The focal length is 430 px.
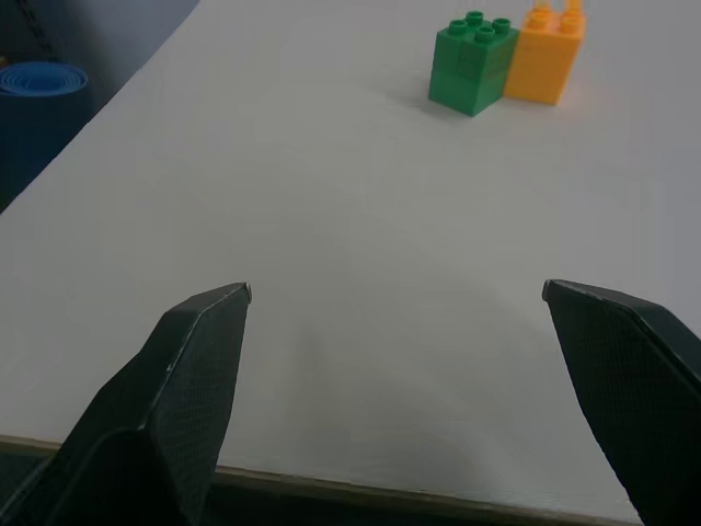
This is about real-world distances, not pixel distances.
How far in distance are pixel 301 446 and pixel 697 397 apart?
90mm

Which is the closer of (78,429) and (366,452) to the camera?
(78,429)

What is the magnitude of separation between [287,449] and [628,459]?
0.080 metres

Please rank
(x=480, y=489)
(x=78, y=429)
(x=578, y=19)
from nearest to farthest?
1. (x=78, y=429)
2. (x=480, y=489)
3. (x=578, y=19)

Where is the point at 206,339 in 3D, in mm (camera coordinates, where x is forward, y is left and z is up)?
(74, 25, -13)

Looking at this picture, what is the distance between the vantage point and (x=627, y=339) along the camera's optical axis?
0.237 feet

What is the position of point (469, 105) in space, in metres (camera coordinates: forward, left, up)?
(0.241, -0.067, 0.089)

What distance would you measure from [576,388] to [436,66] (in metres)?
0.208

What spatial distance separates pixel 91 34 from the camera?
87.9cm

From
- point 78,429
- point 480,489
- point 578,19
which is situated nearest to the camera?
point 78,429

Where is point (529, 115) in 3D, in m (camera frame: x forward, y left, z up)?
(0.243, -0.101, 0.085)

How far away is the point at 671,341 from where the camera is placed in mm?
65

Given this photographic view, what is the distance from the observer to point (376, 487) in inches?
4.39

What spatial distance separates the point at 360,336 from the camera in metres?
0.139

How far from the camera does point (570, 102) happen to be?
25.1 centimetres

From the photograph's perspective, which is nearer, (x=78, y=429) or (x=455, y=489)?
(x=78, y=429)

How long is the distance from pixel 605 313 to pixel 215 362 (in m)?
0.071

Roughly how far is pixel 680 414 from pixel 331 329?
0.316 feet

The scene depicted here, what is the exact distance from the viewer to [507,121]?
0.240 meters

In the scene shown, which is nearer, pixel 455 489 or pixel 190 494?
pixel 190 494

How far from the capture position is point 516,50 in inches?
9.46

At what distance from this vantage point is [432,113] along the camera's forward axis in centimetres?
24.0

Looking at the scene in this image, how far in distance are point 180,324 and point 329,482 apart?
6.7 centimetres
